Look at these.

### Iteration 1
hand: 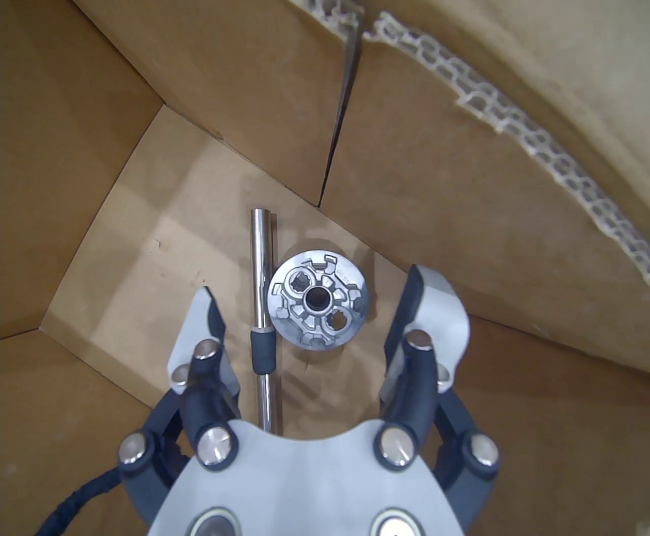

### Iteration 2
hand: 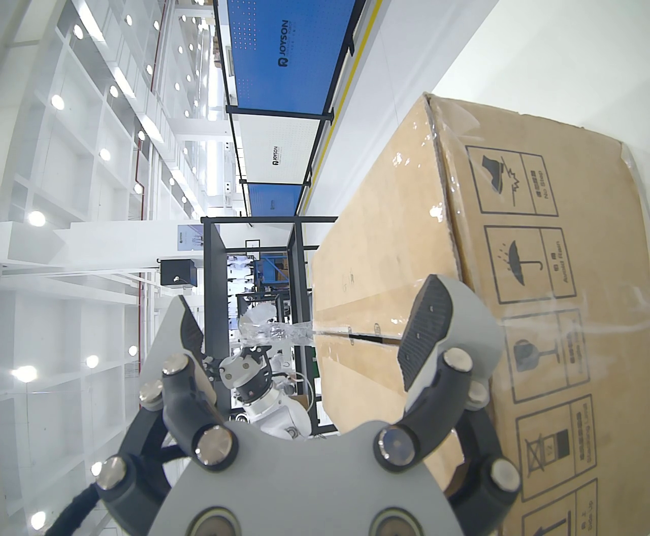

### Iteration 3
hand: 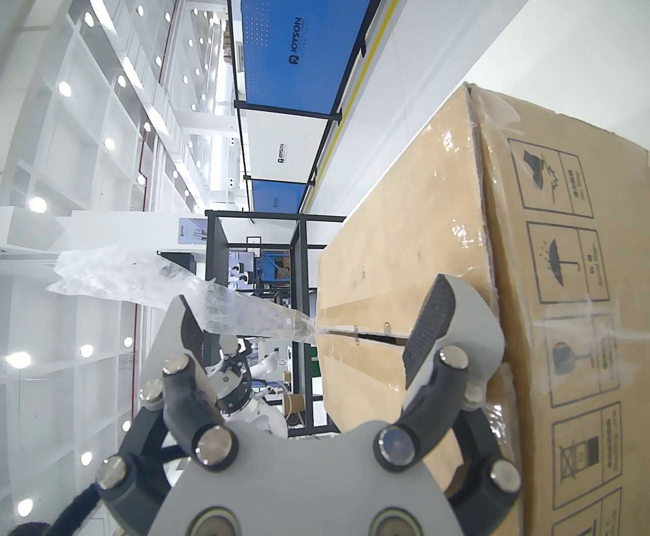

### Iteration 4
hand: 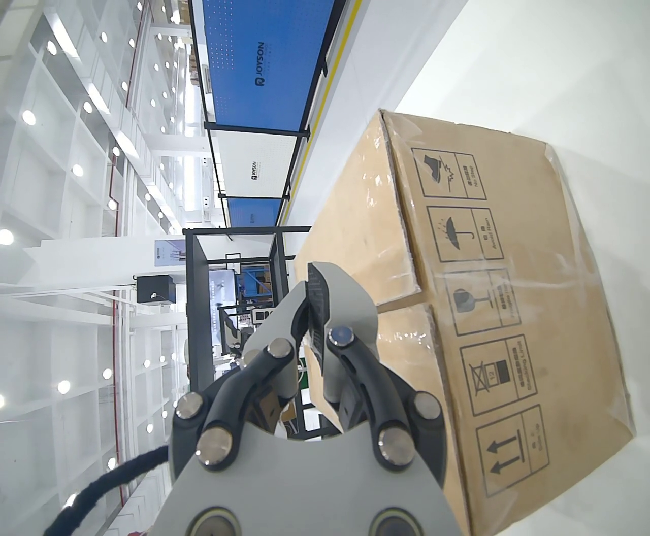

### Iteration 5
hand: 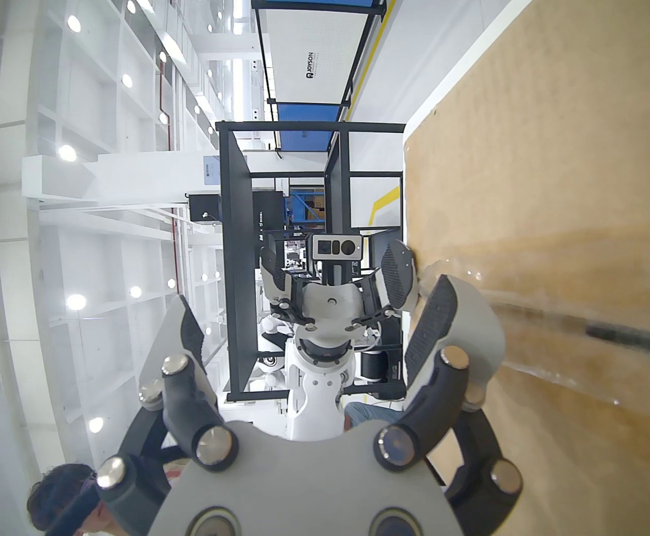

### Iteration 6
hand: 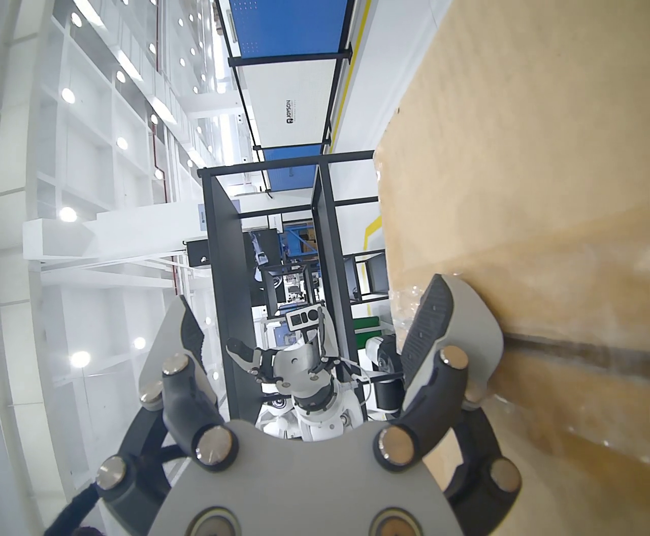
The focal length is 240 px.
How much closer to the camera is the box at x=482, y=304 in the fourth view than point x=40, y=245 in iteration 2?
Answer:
242.4 cm.
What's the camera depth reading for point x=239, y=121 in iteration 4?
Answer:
258.2 cm.
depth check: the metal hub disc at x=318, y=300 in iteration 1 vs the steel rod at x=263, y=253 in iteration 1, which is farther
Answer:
The steel rod.
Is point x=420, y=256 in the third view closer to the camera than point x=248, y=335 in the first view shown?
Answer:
Yep.
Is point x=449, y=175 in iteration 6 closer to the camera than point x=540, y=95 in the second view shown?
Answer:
Yep.
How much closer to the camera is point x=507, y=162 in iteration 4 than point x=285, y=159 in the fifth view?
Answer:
312.1 cm.
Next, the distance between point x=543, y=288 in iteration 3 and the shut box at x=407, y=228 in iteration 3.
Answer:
7.8 cm.
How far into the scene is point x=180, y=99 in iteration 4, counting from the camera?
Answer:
498.0 cm.
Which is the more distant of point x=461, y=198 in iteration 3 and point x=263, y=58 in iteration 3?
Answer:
Point x=263, y=58 in iteration 3.
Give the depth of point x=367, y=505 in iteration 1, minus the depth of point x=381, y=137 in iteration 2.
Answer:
-168.2 cm.
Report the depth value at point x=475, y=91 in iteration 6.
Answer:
7.2 cm.
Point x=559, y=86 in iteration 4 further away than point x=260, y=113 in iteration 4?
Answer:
Nope.
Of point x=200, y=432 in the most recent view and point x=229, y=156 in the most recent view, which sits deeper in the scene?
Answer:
Point x=229, y=156 in the most recent view.
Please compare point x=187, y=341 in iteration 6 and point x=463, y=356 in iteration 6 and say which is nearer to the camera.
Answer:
Point x=463, y=356 in iteration 6.
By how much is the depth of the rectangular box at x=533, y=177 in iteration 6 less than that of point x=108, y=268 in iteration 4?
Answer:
261.9 cm.
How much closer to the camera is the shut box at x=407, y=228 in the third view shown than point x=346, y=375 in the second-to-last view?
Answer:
16.9 cm.
